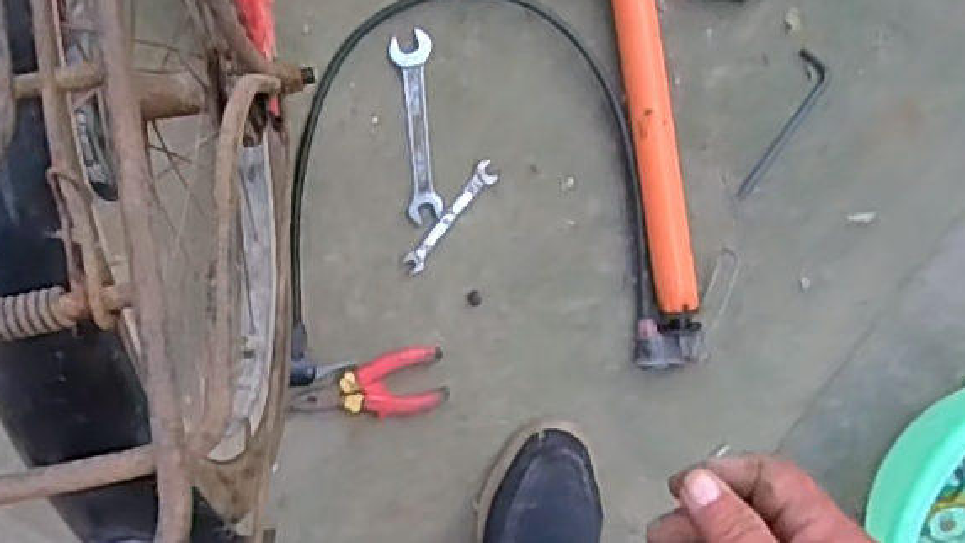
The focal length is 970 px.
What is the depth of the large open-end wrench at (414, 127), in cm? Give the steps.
Edges: (413, 29), (427, 213)
Real size across the view ~ 15.4 cm
Size in pixels = sqrt((427 - 413)**2 + (213 - 29)**2) = 185 px
Distance from the camera = focal length * real size / size in pixels = 970 * 15.4 / 185 = 80.7 cm
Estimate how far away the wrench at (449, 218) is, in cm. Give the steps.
Edges: (491, 166), (405, 269)
Real size across the view ~ 11.4 cm
Size in pixels = sqrt((491 - 405)**2 + (269 - 166)**2) = 134 px
Distance from the camera = focal length * real size / size in pixels = 970 * 11.4 / 134 = 82.5 cm
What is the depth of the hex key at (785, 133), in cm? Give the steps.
Edges: (807, 49), (742, 199)
Real size across the view ~ 14.3 cm
Size in pixels = sqrt((807 - 742)**2 + (199 - 49)**2) = 163 px
Distance from the camera = focal length * real size / size in pixels = 970 * 14.3 / 163 = 85.1 cm
